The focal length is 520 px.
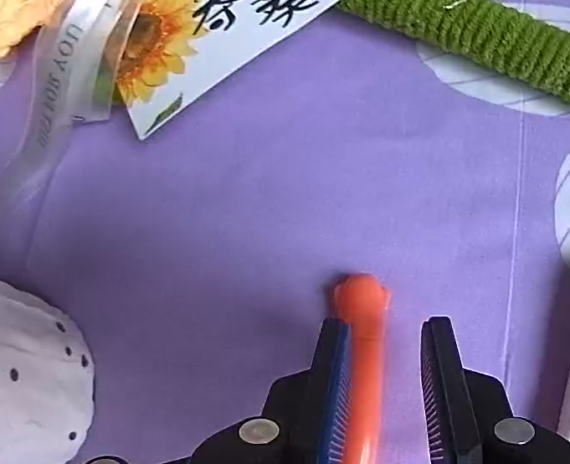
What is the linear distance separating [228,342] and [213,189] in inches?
2.22

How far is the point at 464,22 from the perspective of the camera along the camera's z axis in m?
0.153

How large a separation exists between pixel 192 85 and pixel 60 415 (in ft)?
0.407

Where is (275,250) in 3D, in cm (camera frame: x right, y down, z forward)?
(-0.3, 0.6, 17.1)

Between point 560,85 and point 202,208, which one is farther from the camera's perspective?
point 202,208

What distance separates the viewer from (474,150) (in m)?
0.159

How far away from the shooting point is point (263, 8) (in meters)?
0.177

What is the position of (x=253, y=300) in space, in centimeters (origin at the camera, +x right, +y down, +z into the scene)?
(-1.1, 2.2, 16.8)

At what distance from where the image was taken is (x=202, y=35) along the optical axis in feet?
0.599

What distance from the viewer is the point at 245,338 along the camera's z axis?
0.537ft

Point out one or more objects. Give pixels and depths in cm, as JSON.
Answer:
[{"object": "orange pen", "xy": [362, 398], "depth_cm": 13.7}]

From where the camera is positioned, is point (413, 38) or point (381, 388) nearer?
point (381, 388)

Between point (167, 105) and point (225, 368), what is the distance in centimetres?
9.3

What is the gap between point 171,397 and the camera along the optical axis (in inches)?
6.52

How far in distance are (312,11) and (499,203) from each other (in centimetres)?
9.2

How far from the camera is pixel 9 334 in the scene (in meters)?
0.144

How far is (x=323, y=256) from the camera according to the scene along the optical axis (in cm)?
16.5

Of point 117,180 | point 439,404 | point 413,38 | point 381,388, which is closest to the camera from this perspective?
point 439,404
